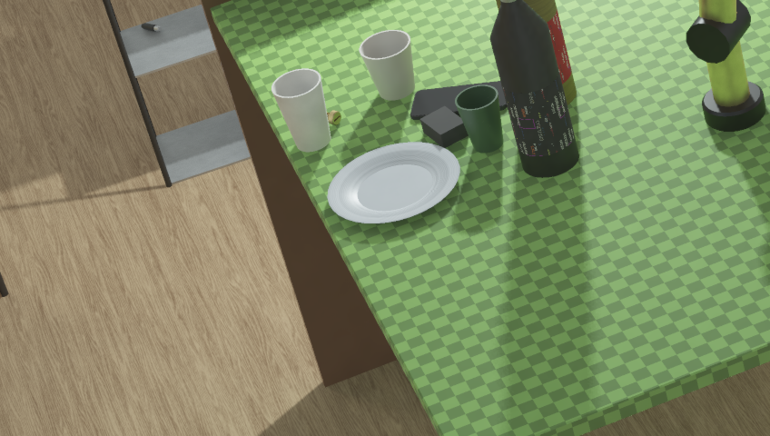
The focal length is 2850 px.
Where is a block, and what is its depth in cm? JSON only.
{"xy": [444, 127], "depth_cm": 440.8}
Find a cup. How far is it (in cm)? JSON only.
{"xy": [389, 63], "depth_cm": 450.2}
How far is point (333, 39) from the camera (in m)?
4.752
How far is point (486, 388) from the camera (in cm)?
390.7
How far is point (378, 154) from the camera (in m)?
4.416
